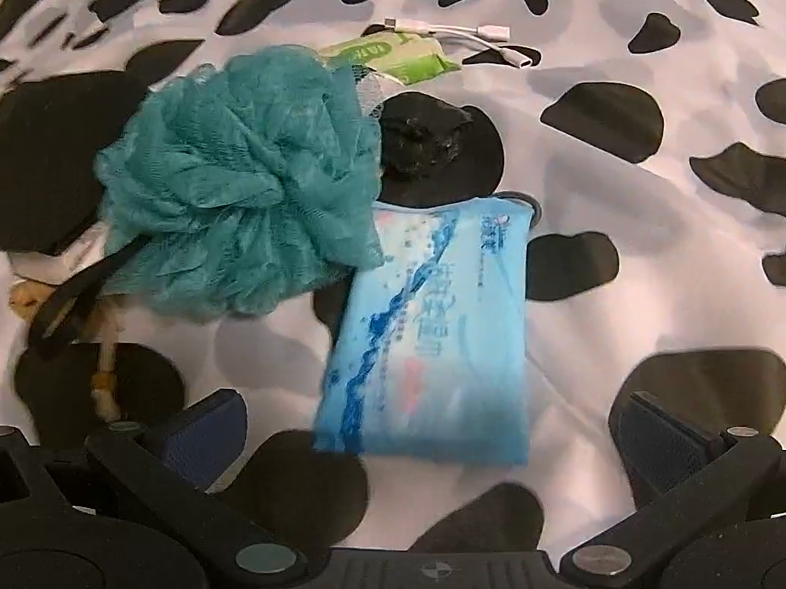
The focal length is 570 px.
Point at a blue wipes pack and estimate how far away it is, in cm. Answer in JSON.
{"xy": [425, 377], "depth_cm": 21.2}
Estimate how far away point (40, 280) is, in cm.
23.8
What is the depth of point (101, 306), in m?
0.24
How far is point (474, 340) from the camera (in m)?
0.22
